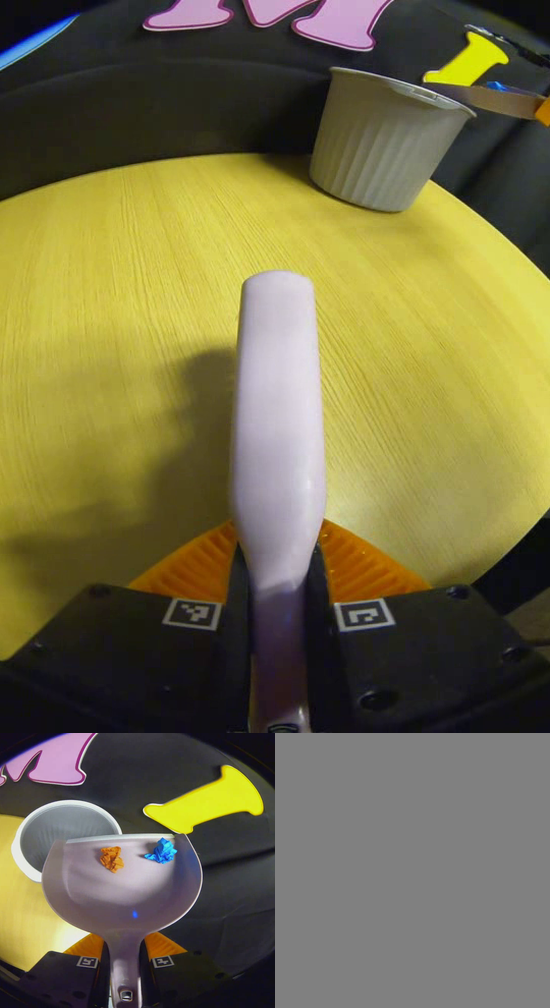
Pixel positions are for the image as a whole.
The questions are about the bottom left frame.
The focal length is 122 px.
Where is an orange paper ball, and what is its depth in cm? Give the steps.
Position in the image: (111, 858)
Edge pixels: (101, 862), (121, 858)
Apparent size = √((121 − 101)² + (862 − 858)²) = 20 px
Real size ≈ 2.9 cm
Distance = focal length × real size / apparent size = 122 × 2.9 / 20 = 17.7 cm
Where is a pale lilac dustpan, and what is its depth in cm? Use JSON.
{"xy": [123, 893], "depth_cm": 16.2}
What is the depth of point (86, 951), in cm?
8.0
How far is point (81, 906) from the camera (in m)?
0.149
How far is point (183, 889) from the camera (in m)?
0.150
